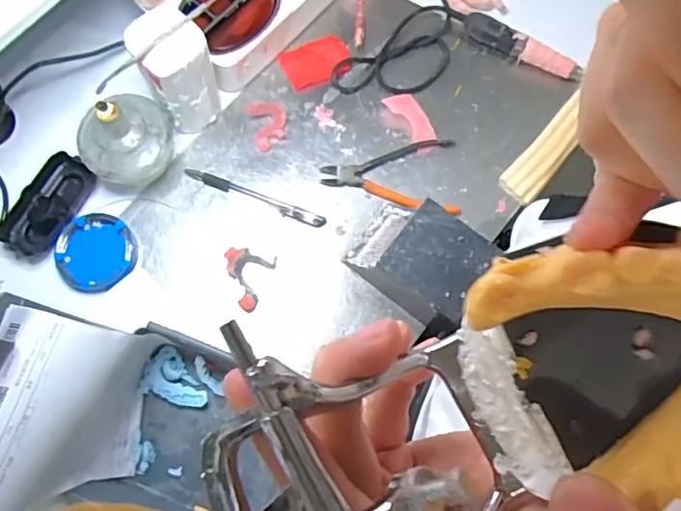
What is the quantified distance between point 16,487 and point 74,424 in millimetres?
55

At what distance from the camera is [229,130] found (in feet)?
2.048

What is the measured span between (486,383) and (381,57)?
0.556m

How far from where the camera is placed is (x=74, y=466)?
0.469 metres

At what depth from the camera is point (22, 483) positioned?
40.2cm

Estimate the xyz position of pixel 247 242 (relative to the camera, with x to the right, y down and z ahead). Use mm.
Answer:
(-97, -14, 586)

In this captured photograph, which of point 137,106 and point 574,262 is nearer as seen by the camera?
point 574,262

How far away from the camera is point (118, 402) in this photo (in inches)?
19.58

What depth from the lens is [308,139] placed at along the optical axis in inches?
24.70

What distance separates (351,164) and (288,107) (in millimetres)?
100

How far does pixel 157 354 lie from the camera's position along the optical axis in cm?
54.4

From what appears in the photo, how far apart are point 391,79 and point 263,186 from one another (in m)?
0.196

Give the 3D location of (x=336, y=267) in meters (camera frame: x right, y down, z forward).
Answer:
(-0.005, 0.013, 0.592)

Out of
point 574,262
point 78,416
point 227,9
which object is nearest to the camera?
point 574,262

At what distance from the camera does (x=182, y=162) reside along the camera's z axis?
0.613 m

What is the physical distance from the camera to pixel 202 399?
1.745ft

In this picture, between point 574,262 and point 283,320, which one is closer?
point 574,262

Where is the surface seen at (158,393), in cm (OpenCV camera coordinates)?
(-17.2, 13.1, 53.3)

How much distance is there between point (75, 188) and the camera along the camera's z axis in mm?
597

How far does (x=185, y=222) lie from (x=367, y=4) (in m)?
0.346

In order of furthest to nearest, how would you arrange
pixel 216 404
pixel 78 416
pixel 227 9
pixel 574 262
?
1. pixel 227 9
2. pixel 216 404
3. pixel 78 416
4. pixel 574 262

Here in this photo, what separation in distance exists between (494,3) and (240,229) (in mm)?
411

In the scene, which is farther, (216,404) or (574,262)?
(216,404)
